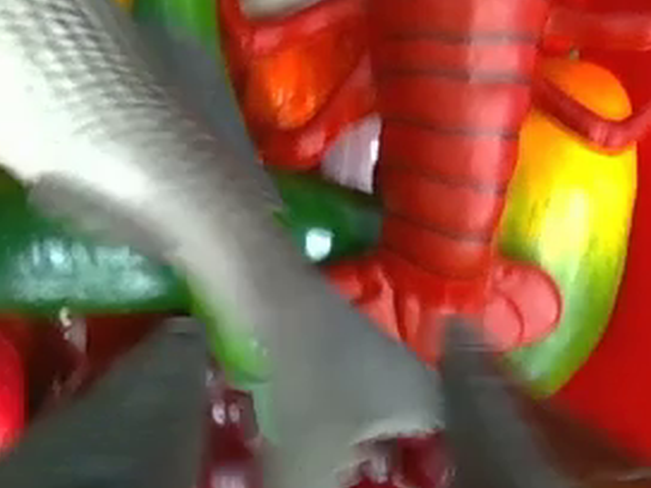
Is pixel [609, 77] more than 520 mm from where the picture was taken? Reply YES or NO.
NO

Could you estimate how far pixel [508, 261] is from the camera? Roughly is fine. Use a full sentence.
From the look of it, pixel [508, 261] is 282 mm from the camera.

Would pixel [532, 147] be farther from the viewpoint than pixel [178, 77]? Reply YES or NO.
YES

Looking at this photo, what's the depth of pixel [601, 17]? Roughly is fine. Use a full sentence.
From the look of it, pixel [601, 17] is 253 mm from the camera.

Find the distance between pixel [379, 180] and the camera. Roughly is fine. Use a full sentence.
Pixel [379, 180] has a depth from the camera of 261 mm.

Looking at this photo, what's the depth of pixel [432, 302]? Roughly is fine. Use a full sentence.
Looking through the camera, pixel [432, 302] is about 271 mm away.

